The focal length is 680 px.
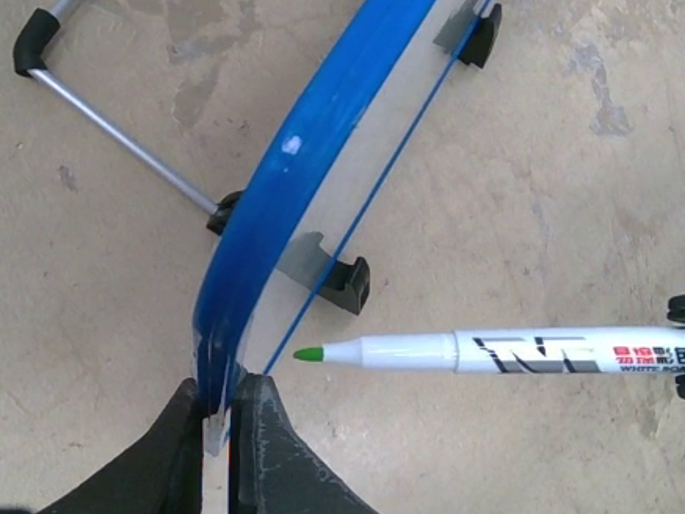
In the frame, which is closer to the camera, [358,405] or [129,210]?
[129,210]

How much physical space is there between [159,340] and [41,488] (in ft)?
0.226

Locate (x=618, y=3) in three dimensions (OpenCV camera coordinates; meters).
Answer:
(0.161, -0.149, 0.421)

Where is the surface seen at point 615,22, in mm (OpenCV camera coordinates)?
(158, -137, 417)

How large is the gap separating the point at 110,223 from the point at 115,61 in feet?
0.223

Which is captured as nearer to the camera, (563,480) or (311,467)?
(311,467)

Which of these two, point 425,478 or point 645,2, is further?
point 645,2

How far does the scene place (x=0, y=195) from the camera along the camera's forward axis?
241mm

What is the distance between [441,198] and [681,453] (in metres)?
0.199

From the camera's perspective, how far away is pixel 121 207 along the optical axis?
261 millimetres

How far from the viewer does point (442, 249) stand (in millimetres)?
332

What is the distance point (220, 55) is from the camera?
0.961 feet

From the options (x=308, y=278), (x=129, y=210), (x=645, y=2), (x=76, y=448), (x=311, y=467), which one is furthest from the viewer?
(x=645, y=2)

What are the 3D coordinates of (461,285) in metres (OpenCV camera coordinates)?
(0.056, 0.014, 0.333)

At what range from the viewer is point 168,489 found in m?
0.085

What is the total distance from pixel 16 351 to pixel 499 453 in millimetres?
223

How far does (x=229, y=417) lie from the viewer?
12.5 cm

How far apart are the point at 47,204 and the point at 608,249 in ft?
0.953

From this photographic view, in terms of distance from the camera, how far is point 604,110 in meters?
0.400

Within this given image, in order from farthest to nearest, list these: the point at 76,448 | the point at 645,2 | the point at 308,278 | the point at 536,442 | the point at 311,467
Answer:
the point at 645,2
the point at 536,442
the point at 308,278
the point at 76,448
the point at 311,467

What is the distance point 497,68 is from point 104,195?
0.717 ft

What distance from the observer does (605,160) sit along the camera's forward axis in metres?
0.394

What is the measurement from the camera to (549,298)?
35.9 cm
